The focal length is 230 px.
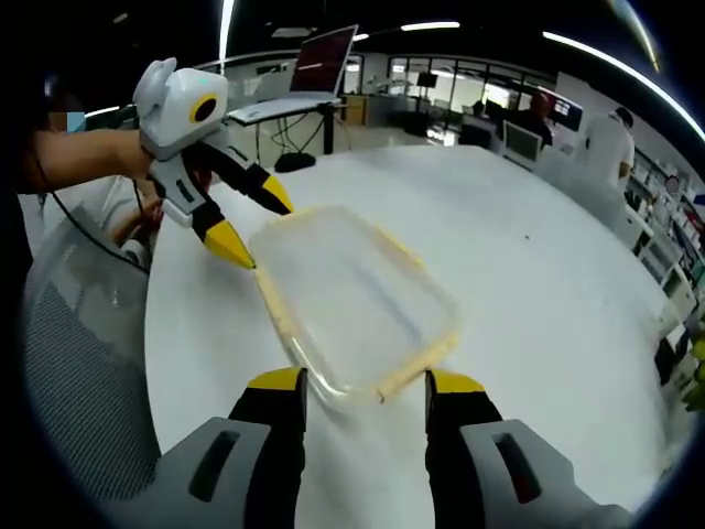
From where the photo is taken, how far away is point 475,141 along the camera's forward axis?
336.6cm

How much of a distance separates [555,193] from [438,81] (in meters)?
5.094

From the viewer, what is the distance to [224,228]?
0.522ft

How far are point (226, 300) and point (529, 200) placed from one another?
0.685 m

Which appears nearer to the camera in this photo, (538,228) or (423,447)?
(423,447)

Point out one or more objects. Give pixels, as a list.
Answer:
- container (347,298)
- laptop (320,60)

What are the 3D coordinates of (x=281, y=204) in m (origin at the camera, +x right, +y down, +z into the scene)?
(-0.078, -0.062, 0.212)

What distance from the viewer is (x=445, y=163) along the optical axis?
59.2 cm

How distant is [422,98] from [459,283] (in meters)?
5.394

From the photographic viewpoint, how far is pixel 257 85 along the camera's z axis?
3.710m

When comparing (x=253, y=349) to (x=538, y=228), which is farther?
(x=538, y=228)

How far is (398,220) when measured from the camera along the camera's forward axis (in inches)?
13.66

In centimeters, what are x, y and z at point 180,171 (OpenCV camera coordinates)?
(-15.0, -8.0, 13.7)

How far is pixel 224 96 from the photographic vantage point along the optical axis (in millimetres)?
130

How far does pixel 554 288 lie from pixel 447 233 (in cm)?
19.3

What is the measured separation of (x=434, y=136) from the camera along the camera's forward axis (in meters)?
3.969

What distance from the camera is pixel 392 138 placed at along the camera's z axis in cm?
365.5

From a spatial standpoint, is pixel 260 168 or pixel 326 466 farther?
pixel 260 168
